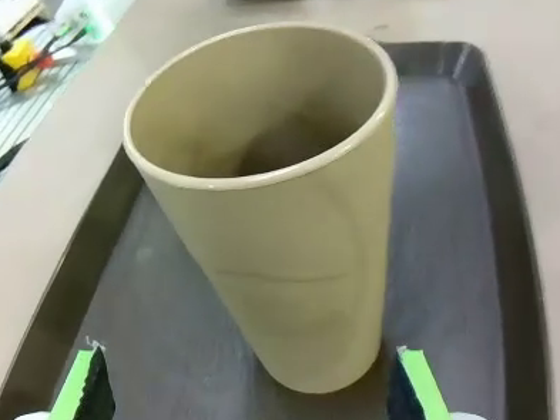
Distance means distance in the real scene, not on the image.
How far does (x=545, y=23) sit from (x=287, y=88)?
395 mm

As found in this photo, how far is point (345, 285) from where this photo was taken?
0.176 meters

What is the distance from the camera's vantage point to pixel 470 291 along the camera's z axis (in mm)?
272

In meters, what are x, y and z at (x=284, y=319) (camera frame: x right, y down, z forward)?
(0.002, 0.040, 0.186)

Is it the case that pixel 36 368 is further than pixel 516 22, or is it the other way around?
pixel 516 22

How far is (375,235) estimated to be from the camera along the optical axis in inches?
6.70

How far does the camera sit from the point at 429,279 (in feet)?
0.929

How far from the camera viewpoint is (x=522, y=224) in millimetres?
272

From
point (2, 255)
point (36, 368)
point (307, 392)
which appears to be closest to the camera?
point (307, 392)

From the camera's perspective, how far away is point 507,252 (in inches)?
10.85

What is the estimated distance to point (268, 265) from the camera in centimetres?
15.6

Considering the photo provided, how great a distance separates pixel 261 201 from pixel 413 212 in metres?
0.207

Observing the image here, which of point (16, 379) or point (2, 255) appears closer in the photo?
point (16, 379)

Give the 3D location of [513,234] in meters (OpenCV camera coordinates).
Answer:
(0.135, 0.014, 0.277)

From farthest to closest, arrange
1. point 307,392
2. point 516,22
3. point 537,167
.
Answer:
1. point 516,22
2. point 537,167
3. point 307,392

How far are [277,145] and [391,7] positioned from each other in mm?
383

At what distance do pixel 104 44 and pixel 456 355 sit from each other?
56.1 cm

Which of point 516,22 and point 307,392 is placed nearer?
point 307,392

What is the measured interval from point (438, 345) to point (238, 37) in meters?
0.180

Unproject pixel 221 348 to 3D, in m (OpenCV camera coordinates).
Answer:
(-0.032, 0.077, 0.279)

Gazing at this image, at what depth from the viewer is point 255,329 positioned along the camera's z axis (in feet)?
0.660

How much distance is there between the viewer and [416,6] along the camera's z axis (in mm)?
517

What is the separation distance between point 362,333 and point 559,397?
4.36 inches
